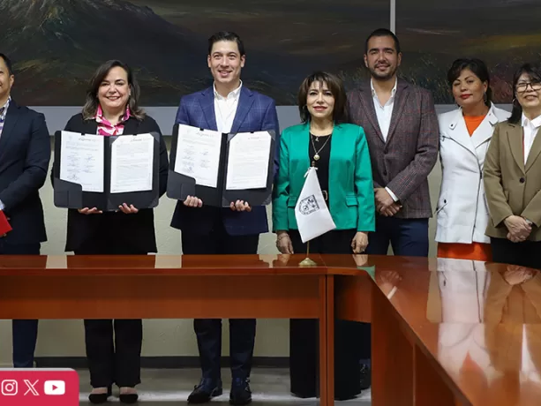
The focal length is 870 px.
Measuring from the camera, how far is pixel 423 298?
2546mm

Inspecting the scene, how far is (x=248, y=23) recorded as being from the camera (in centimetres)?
467

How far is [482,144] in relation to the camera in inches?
163

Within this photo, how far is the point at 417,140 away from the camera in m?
4.15

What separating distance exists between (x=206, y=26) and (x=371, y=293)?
6.97 ft

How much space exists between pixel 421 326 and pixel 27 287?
1.61 metres

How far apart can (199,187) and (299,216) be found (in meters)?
0.56

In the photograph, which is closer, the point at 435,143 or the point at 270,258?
the point at 270,258

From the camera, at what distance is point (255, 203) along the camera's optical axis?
366 cm

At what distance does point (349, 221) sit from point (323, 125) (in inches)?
18.1

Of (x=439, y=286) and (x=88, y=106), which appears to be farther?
(x=88, y=106)

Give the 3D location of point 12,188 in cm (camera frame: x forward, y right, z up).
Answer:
(374, -112, 6)

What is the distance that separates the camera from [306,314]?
10.6 ft

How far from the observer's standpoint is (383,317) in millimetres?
2911

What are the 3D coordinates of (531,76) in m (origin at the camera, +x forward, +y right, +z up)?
(3.96, 1.17, 0.57)

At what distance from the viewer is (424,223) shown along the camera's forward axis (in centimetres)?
414

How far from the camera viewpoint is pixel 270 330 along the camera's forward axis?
4.89 metres

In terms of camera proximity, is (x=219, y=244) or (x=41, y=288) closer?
(x=41, y=288)

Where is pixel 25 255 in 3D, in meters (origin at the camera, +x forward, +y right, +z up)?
(3.62, -1.03, -0.22)

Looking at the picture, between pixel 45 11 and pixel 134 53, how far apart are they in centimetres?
53

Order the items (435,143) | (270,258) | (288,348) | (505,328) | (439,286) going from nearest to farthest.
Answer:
(505,328)
(439,286)
(270,258)
(435,143)
(288,348)

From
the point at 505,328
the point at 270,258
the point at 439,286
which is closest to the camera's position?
the point at 505,328

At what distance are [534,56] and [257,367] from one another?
227 centimetres
